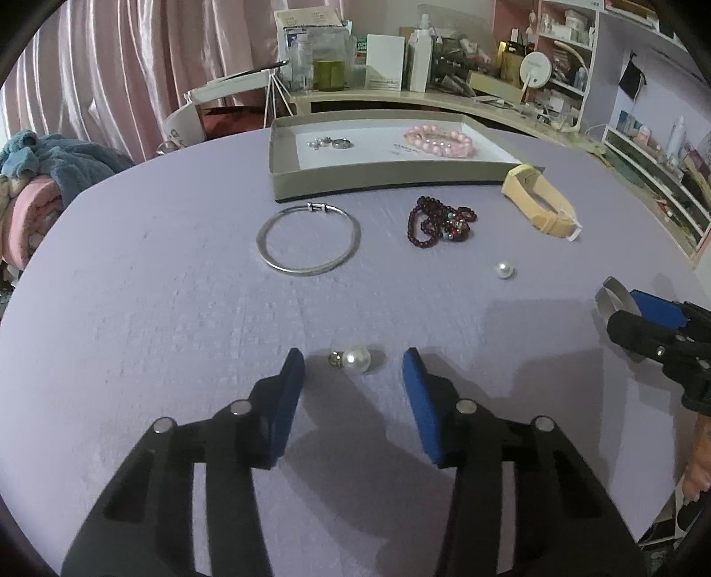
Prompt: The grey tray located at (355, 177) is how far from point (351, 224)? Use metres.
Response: approximately 0.047 m

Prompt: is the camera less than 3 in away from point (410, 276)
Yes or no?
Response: no

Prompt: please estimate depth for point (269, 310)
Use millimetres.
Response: approximately 147 mm

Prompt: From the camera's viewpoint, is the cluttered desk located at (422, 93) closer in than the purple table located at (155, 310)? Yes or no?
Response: no

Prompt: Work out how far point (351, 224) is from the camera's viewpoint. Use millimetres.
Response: approximately 194 mm

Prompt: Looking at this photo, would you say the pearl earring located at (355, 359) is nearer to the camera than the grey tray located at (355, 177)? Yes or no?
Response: yes

